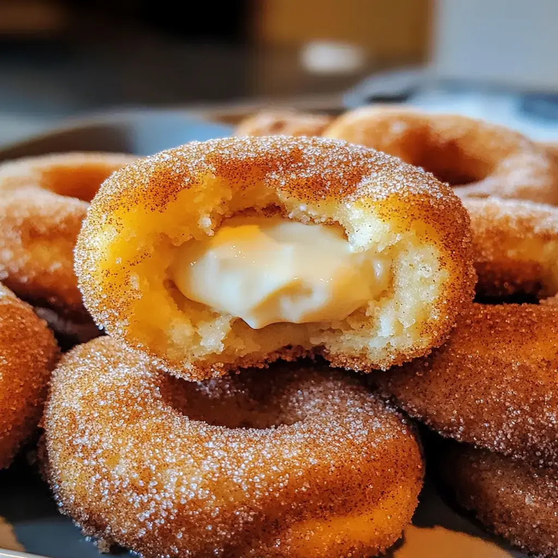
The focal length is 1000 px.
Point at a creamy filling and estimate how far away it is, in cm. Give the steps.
Pixel: (278, 271)
Edges: (171, 266), (389, 278)
Size in pixels = sqrt((389 - 171)^2 + (278 - 266)^2) = 218 px
Physical size: about 4.1 cm
Distance from the camera = focal length * physical size / size in pixels = 1000 * 4.1 / 218 = 18.8 cm
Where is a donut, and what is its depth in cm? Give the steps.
Pixel: (315, 273)
Edges: (75, 253), (468, 256)
Size in pixels = sqrt((468 - 75)^2 + (256 - 253)^2) = 393 px
Physical size: about 7.4 cm
Distance from the camera = focal length * physical size / size in pixels = 1000 * 7.4 / 393 = 18.8 cm
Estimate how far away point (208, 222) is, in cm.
18.7
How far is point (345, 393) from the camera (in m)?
0.199
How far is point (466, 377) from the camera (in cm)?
18.8
